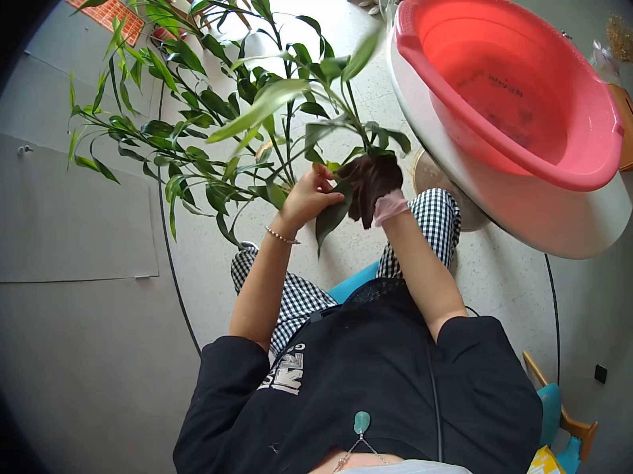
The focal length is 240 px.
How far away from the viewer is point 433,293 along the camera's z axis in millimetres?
355

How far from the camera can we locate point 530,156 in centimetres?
14.2

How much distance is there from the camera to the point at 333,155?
116.3 cm

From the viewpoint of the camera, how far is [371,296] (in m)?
0.49

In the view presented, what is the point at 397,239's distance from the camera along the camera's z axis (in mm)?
395

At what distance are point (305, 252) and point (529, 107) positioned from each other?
1031 millimetres

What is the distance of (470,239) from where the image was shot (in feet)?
3.08

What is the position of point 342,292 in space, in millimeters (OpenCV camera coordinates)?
(67, 149, 636)

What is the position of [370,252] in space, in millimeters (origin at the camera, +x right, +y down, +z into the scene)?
(237, 67, 1057)

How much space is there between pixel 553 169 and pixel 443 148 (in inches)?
6.95

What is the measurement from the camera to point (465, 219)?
93.7 cm

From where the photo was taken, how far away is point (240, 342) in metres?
0.32

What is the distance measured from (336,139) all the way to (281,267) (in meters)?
0.97

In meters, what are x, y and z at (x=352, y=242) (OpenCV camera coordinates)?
(0.158, 0.025, 1.079)

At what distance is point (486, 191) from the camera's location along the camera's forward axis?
0.917ft

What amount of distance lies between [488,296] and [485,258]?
0.597ft
